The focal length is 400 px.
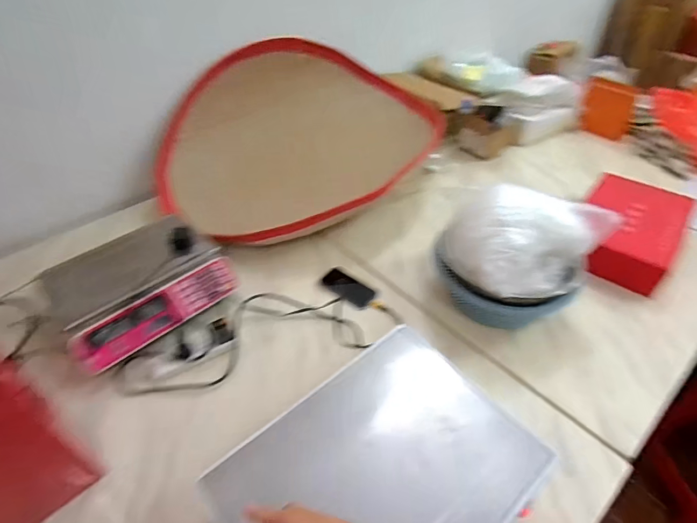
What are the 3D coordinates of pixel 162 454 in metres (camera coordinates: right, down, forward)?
(-0.323, 0.335, 0.702)

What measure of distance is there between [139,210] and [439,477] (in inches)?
47.27

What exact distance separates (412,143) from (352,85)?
335 mm

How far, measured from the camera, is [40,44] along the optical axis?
4.554 feet

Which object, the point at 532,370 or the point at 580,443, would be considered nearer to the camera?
the point at 580,443

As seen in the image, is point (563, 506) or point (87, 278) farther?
point (87, 278)

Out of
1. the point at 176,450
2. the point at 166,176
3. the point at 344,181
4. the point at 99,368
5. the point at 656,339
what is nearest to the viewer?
the point at 176,450

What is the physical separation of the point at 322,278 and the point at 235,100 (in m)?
0.75

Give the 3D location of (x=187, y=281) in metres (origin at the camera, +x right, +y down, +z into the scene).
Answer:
(-0.366, 0.045, 0.921)

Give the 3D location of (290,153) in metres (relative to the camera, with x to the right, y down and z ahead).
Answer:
(-0.224, -0.413, 1.548)

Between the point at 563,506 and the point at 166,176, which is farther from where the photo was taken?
the point at 166,176

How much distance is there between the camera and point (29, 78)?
52.39 inches

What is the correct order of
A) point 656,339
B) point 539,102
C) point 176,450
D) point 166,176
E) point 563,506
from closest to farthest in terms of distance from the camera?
point 563,506, point 176,450, point 656,339, point 166,176, point 539,102

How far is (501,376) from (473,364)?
65 millimetres

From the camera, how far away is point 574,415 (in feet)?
2.48

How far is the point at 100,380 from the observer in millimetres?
785

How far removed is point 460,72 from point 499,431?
4.957ft

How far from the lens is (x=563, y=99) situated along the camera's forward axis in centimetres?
152.5

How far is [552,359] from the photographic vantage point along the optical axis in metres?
0.85

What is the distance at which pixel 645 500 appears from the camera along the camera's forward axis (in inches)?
51.16

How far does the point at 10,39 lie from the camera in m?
1.26

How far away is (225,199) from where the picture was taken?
1.40 metres

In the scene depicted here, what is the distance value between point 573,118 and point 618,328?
0.99m
